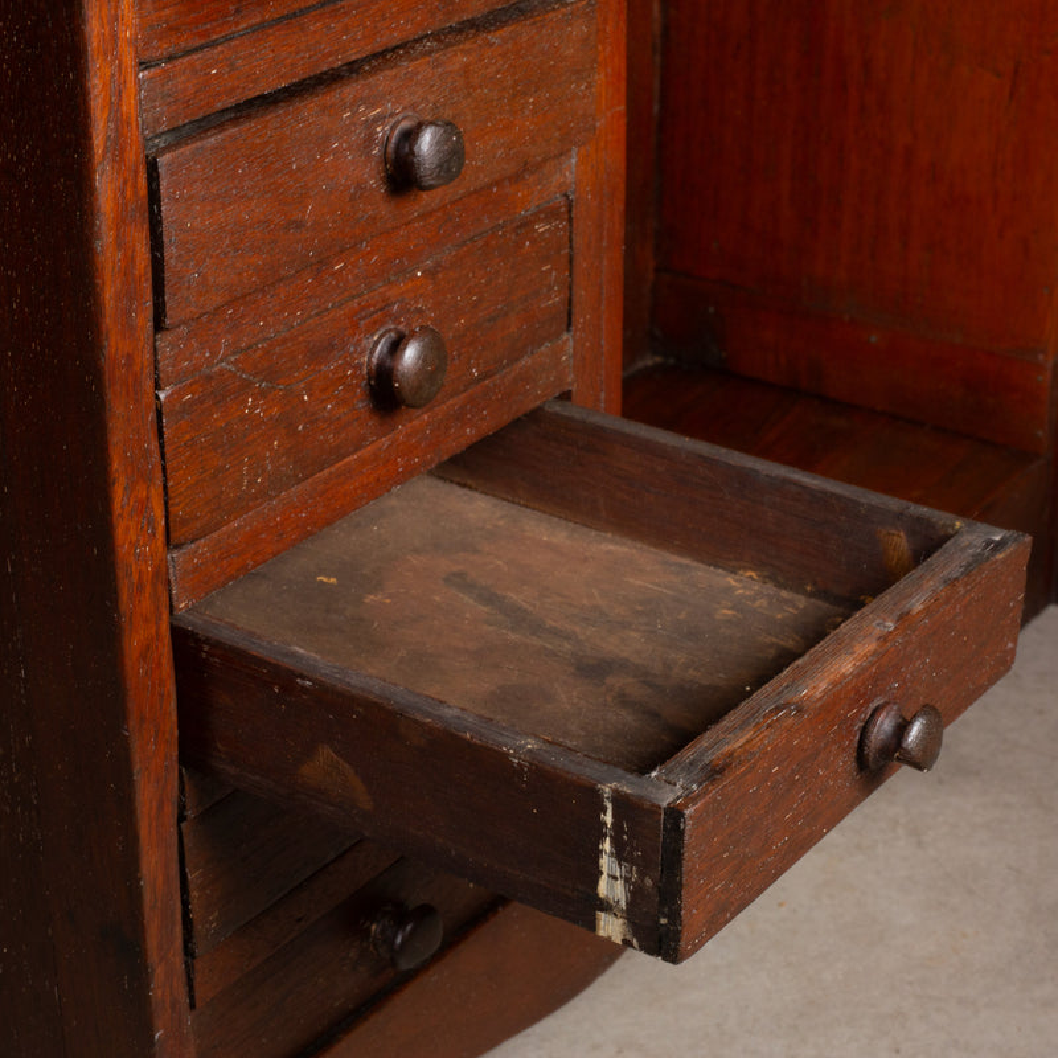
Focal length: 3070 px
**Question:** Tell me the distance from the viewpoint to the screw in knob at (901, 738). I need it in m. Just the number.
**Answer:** 1.2

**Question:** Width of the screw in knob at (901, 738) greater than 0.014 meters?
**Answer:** yep

